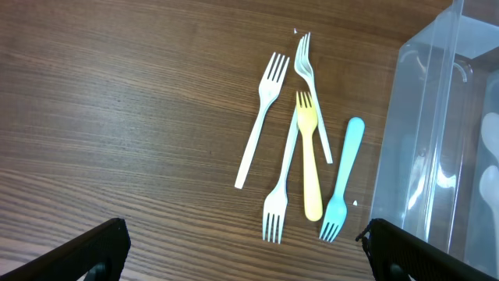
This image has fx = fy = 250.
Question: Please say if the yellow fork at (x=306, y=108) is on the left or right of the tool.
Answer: right

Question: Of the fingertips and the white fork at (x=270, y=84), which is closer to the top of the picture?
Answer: the white fork at (x=270, y=84)

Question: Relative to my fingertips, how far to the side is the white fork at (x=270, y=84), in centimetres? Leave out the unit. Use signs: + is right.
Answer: +2.7

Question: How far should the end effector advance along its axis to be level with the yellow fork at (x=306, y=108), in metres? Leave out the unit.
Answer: 0.230

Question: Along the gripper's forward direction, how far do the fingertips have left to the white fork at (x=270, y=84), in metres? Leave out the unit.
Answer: 0.245

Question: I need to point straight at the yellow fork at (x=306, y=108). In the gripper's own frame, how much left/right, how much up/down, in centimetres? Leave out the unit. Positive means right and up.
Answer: +7.0, -3.1

